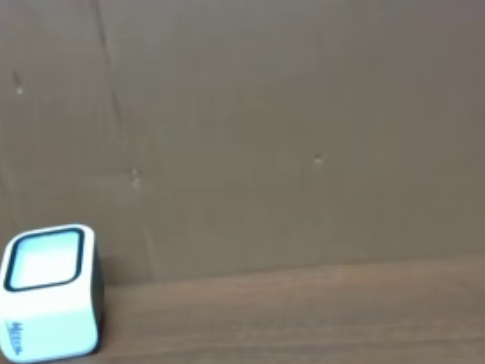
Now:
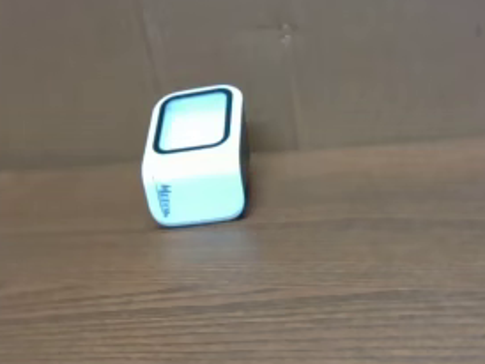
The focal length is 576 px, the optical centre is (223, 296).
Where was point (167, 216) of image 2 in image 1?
[18, 354]
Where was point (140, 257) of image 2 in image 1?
out of view
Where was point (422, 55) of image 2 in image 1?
[257, 199]
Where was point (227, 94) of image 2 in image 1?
[79, 233]
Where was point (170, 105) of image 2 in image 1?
[23, 243]
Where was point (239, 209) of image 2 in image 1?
[93, 343]
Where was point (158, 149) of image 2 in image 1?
[9, 287]
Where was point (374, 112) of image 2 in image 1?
[220, 247]
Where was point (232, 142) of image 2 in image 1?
[84, 279]
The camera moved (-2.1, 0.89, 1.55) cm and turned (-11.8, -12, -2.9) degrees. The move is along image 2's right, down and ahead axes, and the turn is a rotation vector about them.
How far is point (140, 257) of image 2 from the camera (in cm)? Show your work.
In image 1: out of view, so can't triangulate
Depth by eye ≈ 51.0 cm
